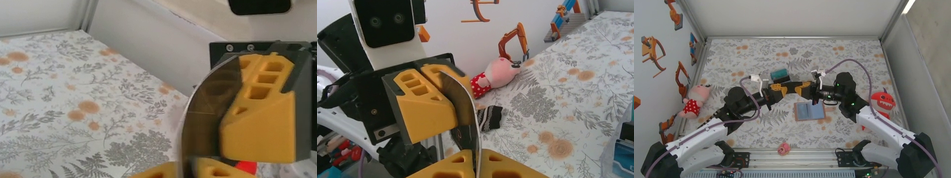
I'm trying to aim at the thin dark plastic credit card near (204, 107) — tell me the sideways and up/down shift. Right: 0.3 inches, up: 0.4 inches.
Along the direction of approach, how far does the thin dark plastic credit card near (204, 107) lie ahead of the tips? 1.0 inches.
